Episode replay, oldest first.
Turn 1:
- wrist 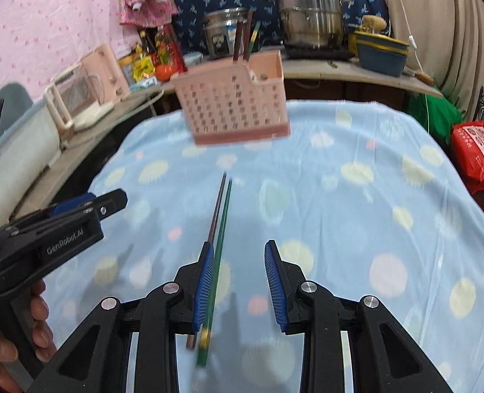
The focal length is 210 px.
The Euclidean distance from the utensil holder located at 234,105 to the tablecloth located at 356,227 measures 26 cm.
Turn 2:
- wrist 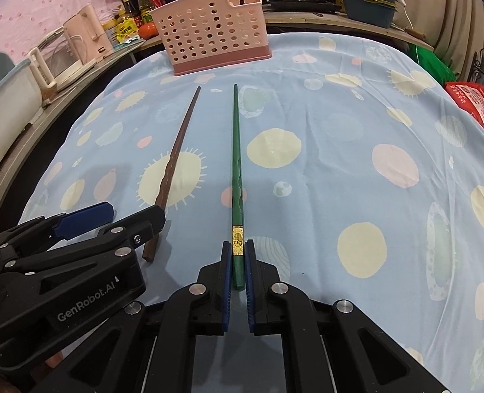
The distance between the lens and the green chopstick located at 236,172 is 16 cm.
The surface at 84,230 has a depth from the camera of 13 cm.
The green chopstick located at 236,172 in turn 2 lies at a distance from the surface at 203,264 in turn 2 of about 7 cm.
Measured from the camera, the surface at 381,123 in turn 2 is 17 cm away.
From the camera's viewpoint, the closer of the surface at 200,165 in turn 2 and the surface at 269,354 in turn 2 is the surface at 269,354 in turn 2.
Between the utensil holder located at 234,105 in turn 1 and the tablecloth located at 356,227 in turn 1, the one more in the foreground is the tablecloth.
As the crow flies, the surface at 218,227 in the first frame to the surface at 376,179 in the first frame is 23 cm.
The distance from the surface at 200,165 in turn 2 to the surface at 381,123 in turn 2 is 18 cm.
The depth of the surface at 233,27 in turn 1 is 69 cm.
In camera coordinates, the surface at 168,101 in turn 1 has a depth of 83 cm.
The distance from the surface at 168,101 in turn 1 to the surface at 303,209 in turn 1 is 83 cm.
